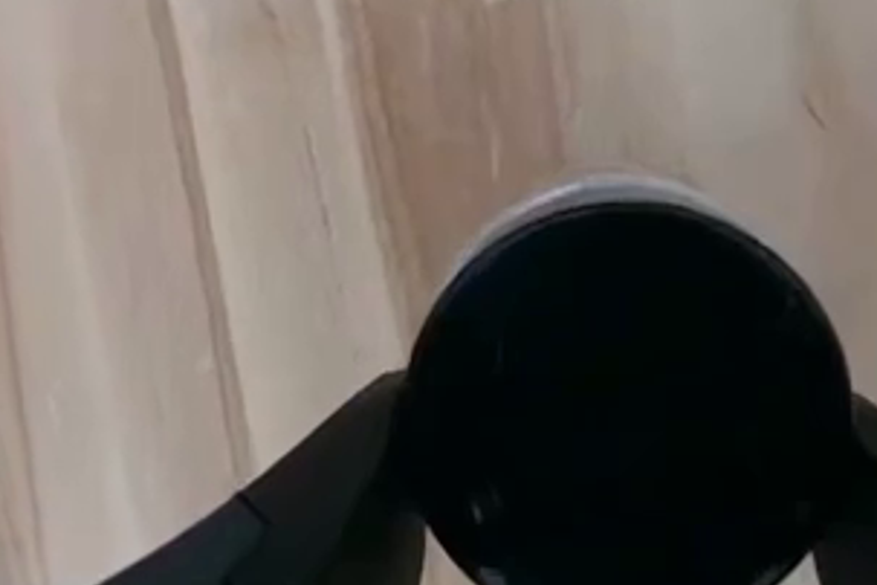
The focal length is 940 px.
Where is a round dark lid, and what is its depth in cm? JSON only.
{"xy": [626, 432], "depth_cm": 9.1}
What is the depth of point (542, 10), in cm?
22.2
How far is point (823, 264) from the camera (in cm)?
20.8
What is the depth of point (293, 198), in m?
0.247
